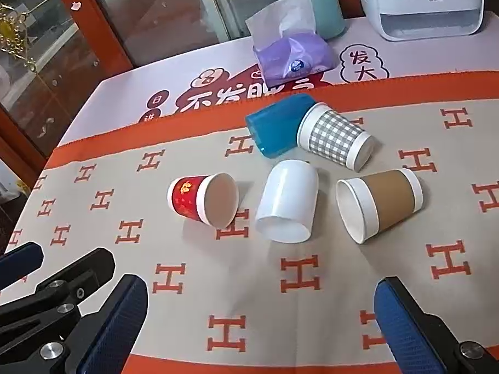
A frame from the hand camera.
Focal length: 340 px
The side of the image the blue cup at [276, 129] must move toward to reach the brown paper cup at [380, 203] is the right.
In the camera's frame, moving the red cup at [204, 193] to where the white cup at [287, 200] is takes 101 millimeters right, 8 millimeters down and 25 millimeters back.
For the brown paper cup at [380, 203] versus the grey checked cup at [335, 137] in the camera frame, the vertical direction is down.
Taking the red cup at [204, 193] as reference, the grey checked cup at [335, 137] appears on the right side in the photo.
